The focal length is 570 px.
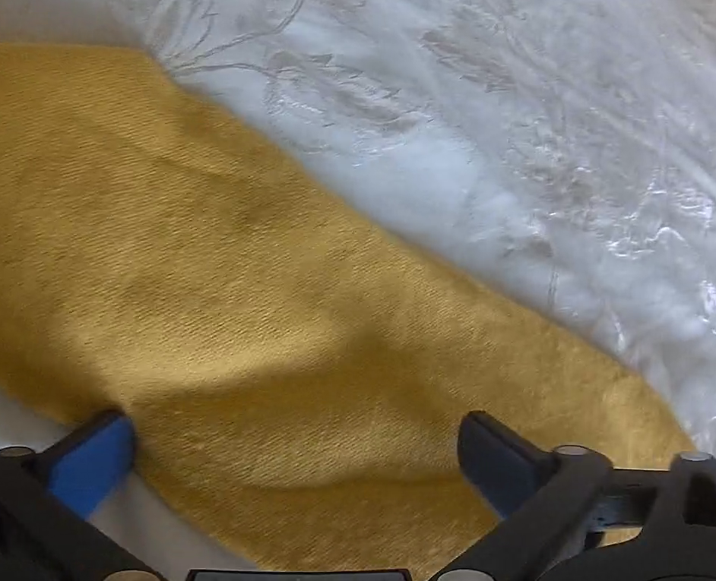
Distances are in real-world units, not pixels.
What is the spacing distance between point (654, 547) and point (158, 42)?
15.8cm

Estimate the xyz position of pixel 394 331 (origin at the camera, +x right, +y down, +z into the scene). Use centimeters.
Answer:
(1.0, 1.1, 15.0)

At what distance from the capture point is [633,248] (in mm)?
248

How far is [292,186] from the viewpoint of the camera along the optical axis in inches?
5.84

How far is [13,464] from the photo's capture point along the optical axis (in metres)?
0.078

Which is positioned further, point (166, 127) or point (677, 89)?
point (677, 89)

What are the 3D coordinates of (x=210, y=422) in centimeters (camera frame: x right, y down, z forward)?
(-3.1, 2.8, 11.4)

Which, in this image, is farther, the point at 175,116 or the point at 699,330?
the point at 699,330

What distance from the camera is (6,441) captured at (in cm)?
9.0

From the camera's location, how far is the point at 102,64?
0.123m

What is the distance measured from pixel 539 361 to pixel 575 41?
25.5 centimetres

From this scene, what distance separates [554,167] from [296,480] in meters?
0.184

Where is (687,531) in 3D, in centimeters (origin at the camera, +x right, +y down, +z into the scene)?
(4.9, 3.5, 6.8)

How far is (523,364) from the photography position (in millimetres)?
171

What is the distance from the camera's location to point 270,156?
14.8 centimetres

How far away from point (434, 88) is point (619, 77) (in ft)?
0.681

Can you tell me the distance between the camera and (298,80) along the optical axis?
0.551ft

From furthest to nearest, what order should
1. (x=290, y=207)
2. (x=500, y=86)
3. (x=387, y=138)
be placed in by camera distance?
(x=500, y=86) > (x=387, y=138) > (x=290, y=207)

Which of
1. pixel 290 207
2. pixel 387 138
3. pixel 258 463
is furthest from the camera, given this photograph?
pixel 387 138

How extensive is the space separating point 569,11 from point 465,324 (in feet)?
0.987

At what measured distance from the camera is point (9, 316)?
0.097 meters

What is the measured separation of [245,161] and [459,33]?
161mm

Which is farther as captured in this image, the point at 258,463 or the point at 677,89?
the point at 677,89
